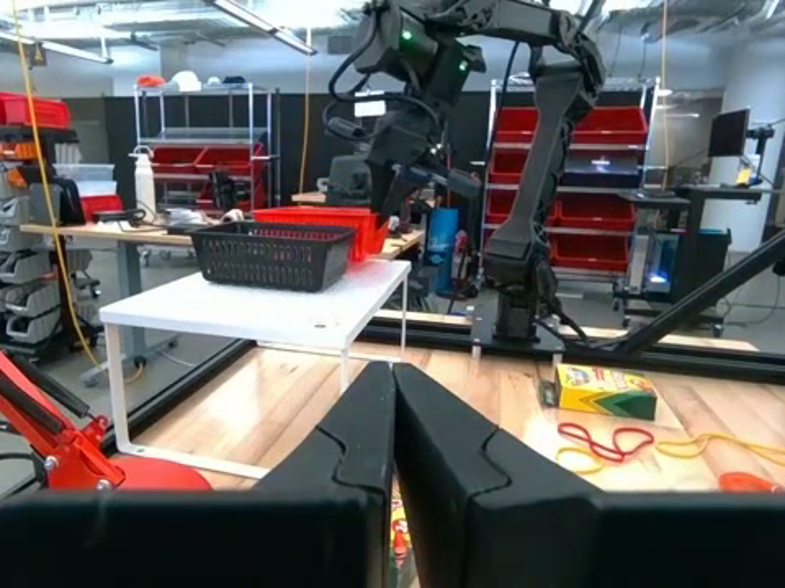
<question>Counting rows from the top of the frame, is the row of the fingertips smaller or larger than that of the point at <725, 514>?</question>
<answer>smaller</answer>
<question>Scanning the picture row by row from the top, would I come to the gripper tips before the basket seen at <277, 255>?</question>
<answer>no</answer>
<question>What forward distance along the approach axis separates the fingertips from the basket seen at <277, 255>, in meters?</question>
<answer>0.397 meters</answer>
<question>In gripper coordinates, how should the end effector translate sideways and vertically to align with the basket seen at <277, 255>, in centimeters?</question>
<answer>left 7.6 centimeters / down 8.0 centimeters</answer>
